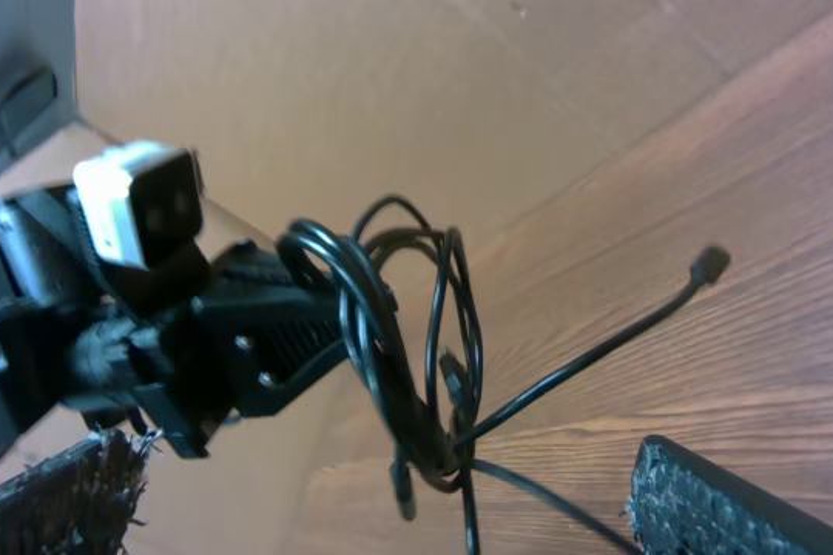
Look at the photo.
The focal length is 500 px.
Prompt: Is the small dark plug near 710,264 less than 270 millimetres from the gripper's fingertips?
(A) No
(B) Yes
Response: (A)

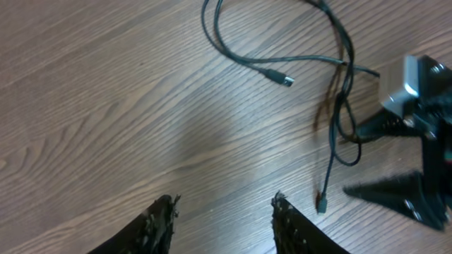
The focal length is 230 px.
Prompt: Is the black plug near 272,74 less than 500 millimetres from the gripper's fingertips?
(A) Yes
(B) No
Response: (A)

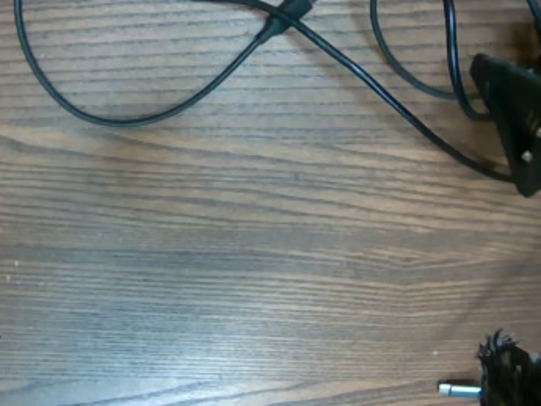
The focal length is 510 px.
Prompt: Is the black plug less than 500 millimetres from the gripper's fingertips?
(A) No
(B) Yes
Response: (B)

